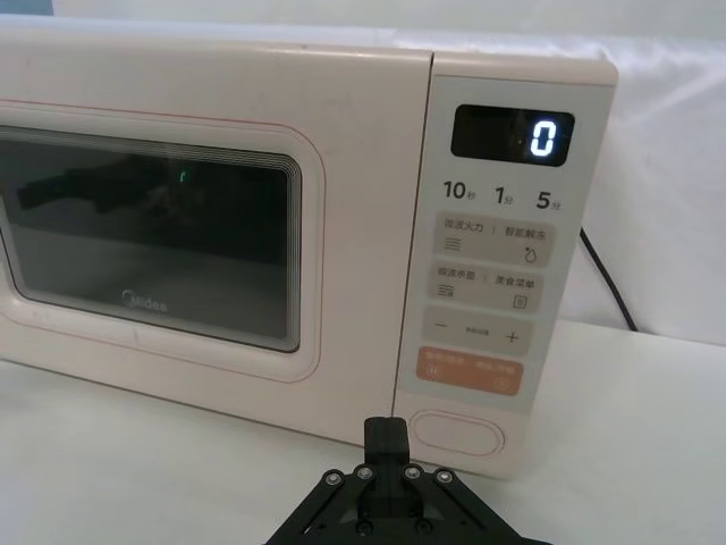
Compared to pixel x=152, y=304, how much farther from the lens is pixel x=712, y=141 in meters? 0.110 m
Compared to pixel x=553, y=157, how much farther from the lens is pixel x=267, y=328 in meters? 0.083 m
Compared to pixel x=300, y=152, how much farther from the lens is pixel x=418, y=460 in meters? 0.057 m
